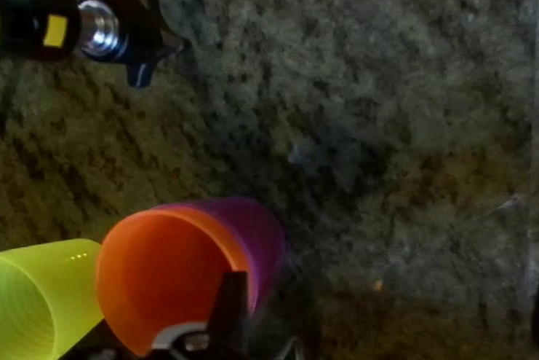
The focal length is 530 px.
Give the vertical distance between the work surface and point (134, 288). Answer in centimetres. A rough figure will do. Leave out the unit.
8
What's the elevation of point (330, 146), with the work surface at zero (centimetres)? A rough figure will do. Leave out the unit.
0
